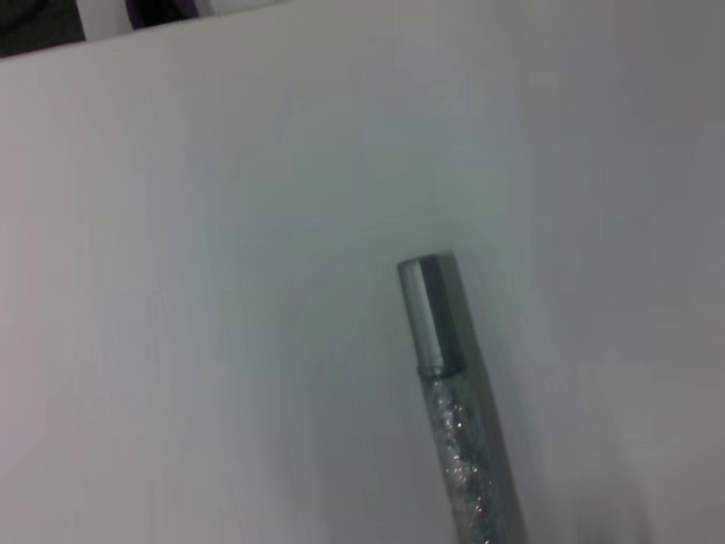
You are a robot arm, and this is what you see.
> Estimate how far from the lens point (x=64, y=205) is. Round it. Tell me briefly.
In camera coordinates, point (x=64, y=205) has a depth of 19 cm.
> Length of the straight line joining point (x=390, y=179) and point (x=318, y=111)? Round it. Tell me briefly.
From point (x=390, y=179) to point (x=318, y=111) it is 3 cm.
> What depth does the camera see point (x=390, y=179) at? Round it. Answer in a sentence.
Seen from the camera, point (x=390, y=179) lies at a depth of 19 cm.
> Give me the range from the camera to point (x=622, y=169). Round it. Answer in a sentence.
In this image, the depth of point (x=622, y=169) is roughly 20 cm.
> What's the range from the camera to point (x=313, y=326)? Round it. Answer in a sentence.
The distance between the camera and point (x=313, y=326) comes out to 19 cm.
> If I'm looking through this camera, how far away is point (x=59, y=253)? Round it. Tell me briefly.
The z-distance from the camera to point (x=59, y=253) is 19 cm.
